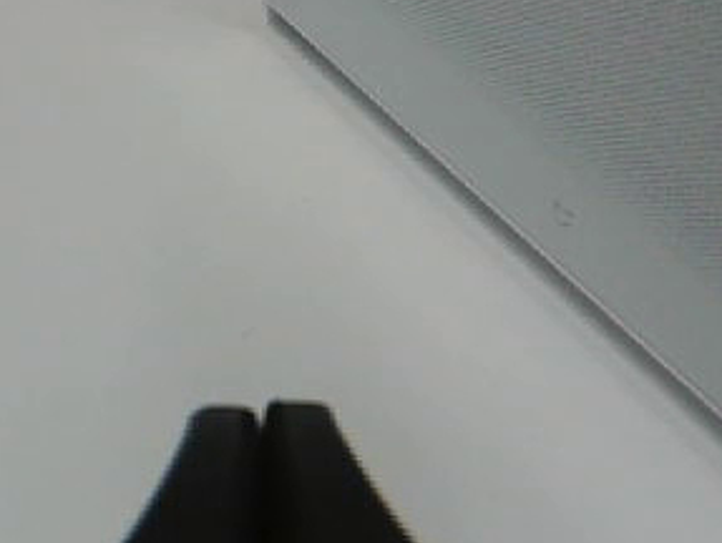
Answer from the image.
shallower of the spot at (184, 96) and the spot at (640, 312): spot at (640, 312)
the spot at (298, 74) camera depth (inches): 20.4
greater camera distance (the spot at (192, 86), the spot at (612, 307)): spot at (192, 86)
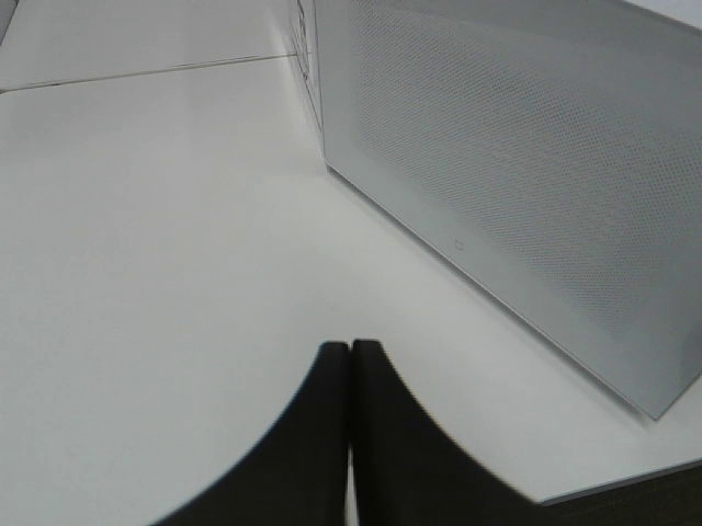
shallower of the spot at (199, 470) and the spot at (381, 174): spot at (199, 470)
the spot at (395, 195) camera depth (inches): 18.3
greater camera distance (the spot at (668, 244), the spot at (102, 273)): spot at (102, 273)
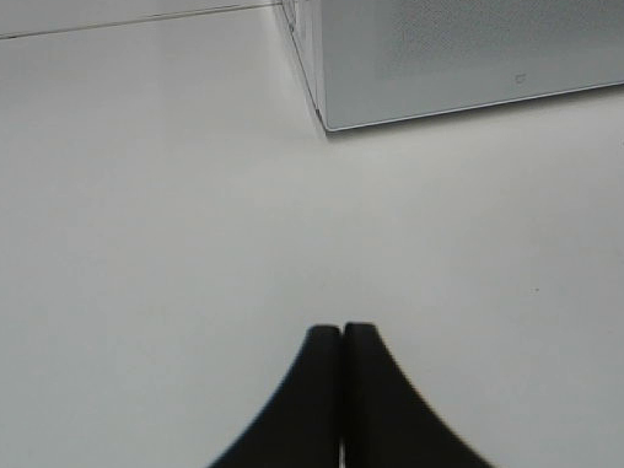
shallower of the spot at (333, 210) and the spot at (54, 369): spot at (54, 369)
the spot at (123, 392) camera depth (inches): 15.6
greater camera distance (the spot at (91, 420), the spot at (175, 226)): spot at (175, 226)
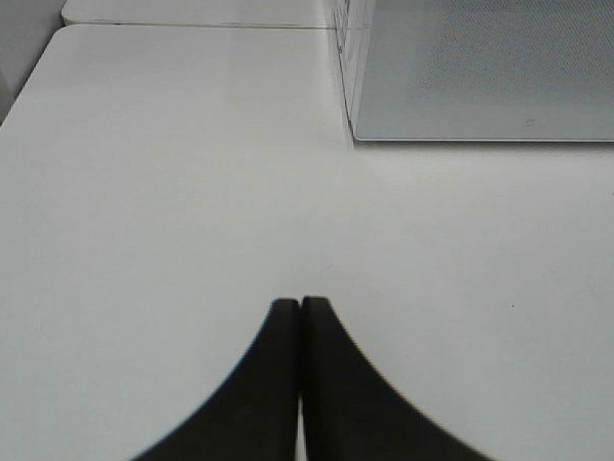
the spot at (176, 236) camera depth (inches): 17.9
